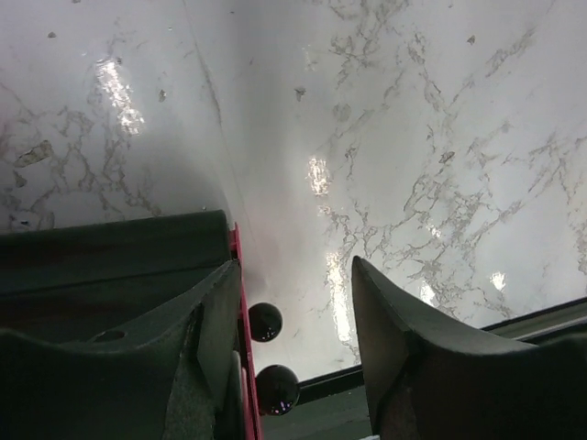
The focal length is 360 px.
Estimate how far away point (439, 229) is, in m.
0.316
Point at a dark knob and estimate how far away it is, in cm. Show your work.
Position in the image: (278, 385)
Endpoints: (276, 365), (280, 414)
Size in pixels = √((280 − 276)² + (414 − 365)²) = 49 px
Real size ≈ 3.0 cm
Distance = focal length × real size / size in pixels = 360 × 3.0 / 49 = 22.0 cm
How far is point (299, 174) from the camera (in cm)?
26.0
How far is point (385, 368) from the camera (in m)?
0.093
